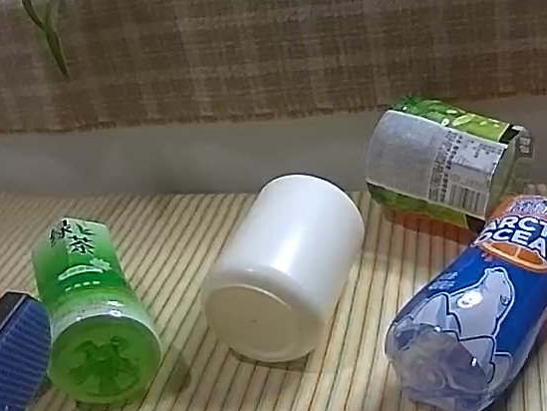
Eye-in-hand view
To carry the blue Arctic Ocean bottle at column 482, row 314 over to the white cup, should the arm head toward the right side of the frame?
No.
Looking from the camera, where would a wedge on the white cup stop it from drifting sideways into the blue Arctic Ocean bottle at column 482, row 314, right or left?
Right.
